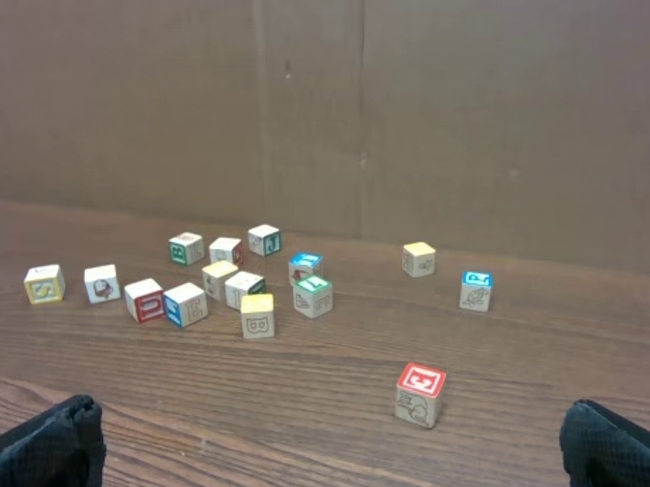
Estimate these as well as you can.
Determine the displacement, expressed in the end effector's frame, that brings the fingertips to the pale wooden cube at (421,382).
56 millimetres to the right; 153 millimetres down; 193 millimetres forward

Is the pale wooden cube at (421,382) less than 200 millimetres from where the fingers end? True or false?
False

